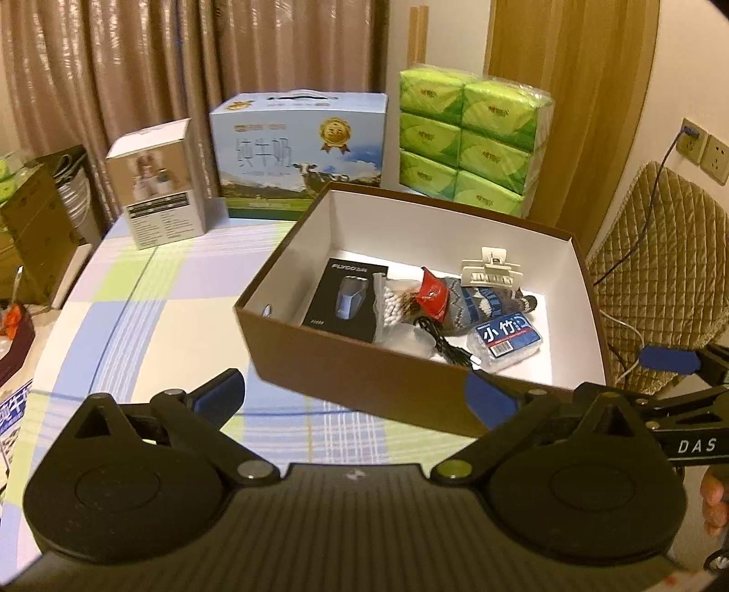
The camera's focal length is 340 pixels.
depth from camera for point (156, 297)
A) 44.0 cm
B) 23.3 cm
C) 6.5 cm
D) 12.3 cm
A)
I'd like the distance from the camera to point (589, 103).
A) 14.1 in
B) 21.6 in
B)
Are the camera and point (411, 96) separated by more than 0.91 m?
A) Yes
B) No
B)
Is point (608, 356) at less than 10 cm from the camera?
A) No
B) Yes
A)
